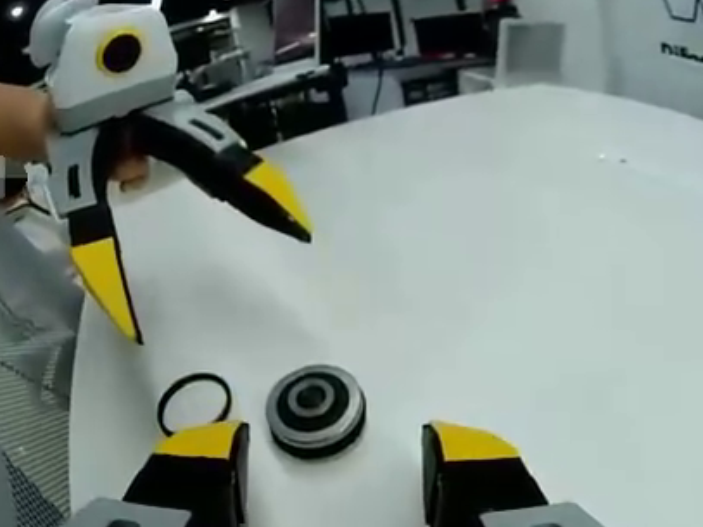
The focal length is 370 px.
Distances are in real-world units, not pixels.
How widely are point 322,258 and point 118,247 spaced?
15.9 cm

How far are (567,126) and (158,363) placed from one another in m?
0.626

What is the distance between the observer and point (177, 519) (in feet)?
0.184

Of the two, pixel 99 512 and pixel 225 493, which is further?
pixel 225 493

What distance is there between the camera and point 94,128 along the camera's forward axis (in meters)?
0.161

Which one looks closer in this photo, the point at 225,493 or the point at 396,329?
the point at 225,493

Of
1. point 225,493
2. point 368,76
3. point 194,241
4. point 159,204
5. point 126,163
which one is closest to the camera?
point 225,493

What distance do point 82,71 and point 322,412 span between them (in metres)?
0.205

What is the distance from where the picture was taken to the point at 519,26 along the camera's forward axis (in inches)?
50.40

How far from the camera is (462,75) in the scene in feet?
5.898

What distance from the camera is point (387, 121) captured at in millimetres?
627

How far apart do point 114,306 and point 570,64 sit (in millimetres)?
2370

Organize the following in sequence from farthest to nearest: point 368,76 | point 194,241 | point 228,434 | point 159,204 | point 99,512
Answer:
point 368,76 → point 159,204 → point 194,241 → point 228,434 → point 99,512

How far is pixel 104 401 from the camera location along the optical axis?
0.574ft

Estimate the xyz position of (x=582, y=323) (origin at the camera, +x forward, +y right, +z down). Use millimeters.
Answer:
(175, 131, 36)

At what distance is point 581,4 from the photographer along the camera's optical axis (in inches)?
53.21

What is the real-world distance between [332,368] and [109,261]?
0.110 metres

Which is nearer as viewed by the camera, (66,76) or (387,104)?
(66,76)

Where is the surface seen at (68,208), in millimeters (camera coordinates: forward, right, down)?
(135, -136, -25)

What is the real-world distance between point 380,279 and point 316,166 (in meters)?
0.270

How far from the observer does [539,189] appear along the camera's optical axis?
318 millimetres

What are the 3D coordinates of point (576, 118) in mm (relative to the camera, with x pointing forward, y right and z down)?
(537, 414, -257)

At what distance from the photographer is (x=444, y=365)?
175 millimetres
